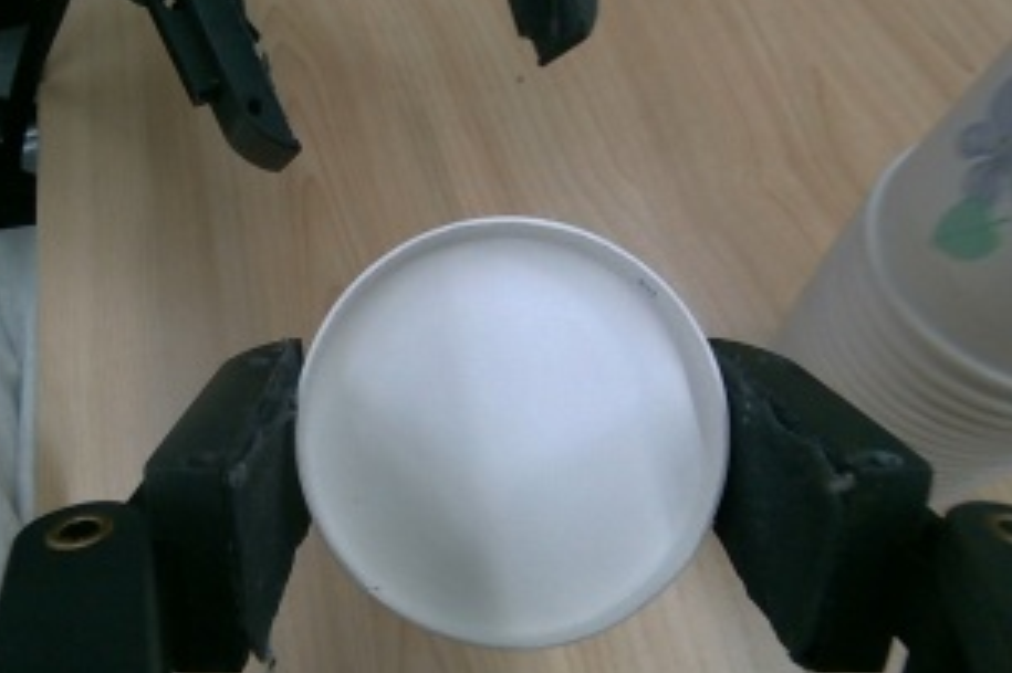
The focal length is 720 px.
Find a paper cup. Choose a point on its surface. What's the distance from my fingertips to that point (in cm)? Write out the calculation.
Where the fingertips would meet: at (500, 396), depth ≈ 11.2 cm
Paper cup: at (515, 409), depth ≈ 8.7 cm
Ahead = object depth − fingertip depth = 8.7 − 11.2 = -2.5 cm
Right of the fingertips ≈ 0.0 cm
Down from the fingertips ≈ 0.0 cm
Straight-line distance = √(ahead² + right² + down²) = √((-2.5)² + 0.0² + 0.0²) = 2.5 cm
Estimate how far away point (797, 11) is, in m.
0.329
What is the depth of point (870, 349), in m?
0.166
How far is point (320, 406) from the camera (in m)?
0.087
